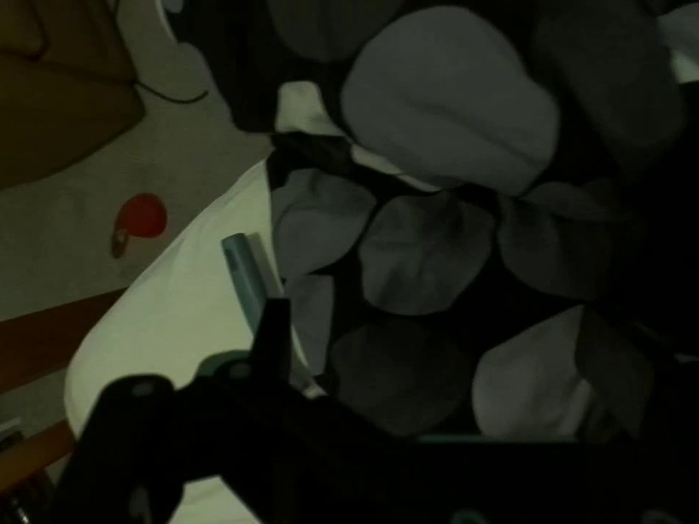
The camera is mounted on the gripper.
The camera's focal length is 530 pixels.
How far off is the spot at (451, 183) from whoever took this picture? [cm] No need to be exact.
35 centimeters
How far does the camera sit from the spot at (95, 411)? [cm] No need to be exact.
10 centimeters
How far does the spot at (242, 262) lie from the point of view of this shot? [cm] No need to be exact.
42 centimeters
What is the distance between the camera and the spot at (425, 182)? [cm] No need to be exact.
36 centimeters
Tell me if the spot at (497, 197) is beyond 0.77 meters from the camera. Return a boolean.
False
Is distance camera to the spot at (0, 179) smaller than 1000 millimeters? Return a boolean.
False
